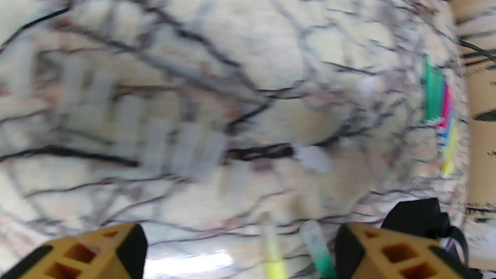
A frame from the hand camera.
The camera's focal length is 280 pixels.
In the pointing direction, the distance still to close between the jaws and the yellow pen at column 274, row 265 is 52 mm.
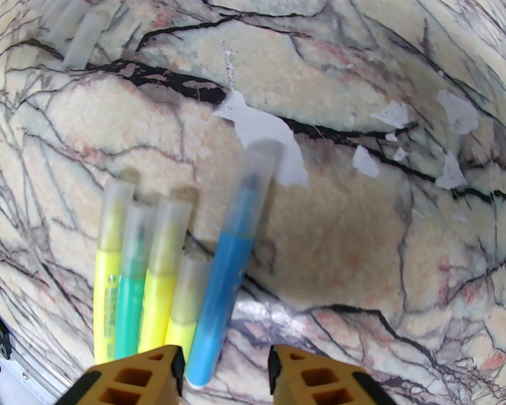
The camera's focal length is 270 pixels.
In the pointing direction, the distance still to close between the jaws and the translucent whitish plastic cap at column 194, row 272 is 33 mm.
